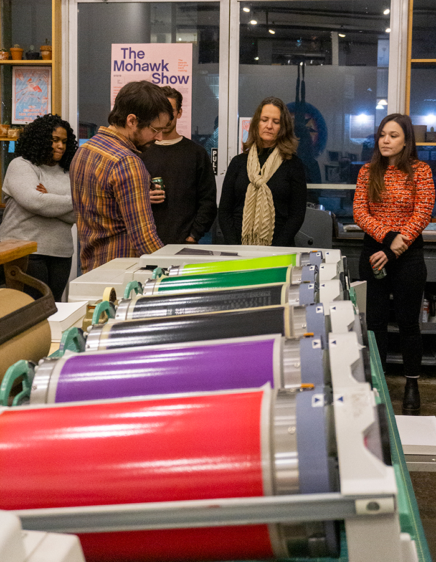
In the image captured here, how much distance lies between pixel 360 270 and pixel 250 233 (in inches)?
24.2

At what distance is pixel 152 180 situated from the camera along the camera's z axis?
311 cm

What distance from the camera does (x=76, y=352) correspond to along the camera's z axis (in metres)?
0.87

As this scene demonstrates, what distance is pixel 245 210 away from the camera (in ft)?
10.6

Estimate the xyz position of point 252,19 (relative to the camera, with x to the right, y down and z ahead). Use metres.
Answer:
(0.23, -1.77, 4.17)

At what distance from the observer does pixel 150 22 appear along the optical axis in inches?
168

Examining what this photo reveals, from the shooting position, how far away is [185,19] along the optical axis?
4.21 m

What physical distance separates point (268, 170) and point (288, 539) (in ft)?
9.06

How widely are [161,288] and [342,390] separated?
0.64m

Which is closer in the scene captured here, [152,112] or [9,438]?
[9,438]

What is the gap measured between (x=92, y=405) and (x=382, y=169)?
2780mm

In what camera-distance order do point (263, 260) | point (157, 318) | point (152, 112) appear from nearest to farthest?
point (157, 318) < point (263, 260) < point (152, 112)

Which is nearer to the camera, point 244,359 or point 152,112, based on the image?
point 244,359

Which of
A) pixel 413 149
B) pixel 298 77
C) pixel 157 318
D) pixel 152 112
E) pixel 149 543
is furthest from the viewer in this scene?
pixel 298 77

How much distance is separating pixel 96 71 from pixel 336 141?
1.75 m

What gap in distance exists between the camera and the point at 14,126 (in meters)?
4.31

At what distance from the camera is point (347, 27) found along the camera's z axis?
4.10m

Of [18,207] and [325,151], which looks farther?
[325,151]

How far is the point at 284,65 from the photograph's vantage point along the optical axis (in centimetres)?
417

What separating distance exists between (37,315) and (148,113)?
121 cm

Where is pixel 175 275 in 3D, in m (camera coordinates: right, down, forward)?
(-0.10, -0.01, 1.40)

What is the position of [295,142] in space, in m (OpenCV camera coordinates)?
(0.41, -0.73, 3.23)

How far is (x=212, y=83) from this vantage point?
4.25 metres
